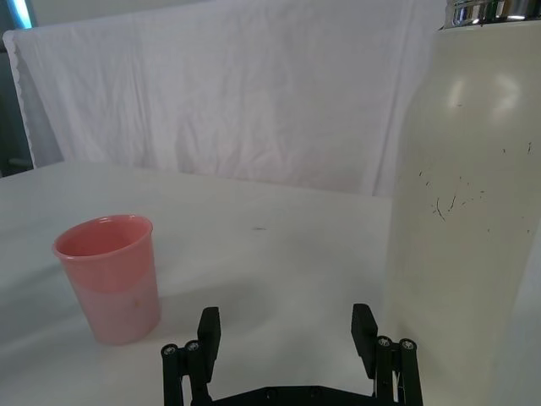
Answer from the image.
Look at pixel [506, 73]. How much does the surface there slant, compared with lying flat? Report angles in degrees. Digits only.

72

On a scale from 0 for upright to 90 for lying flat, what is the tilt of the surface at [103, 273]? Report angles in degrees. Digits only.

6

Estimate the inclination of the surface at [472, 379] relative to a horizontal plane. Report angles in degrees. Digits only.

89

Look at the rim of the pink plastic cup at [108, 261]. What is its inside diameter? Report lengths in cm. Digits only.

6.1

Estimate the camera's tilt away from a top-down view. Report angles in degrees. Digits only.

68

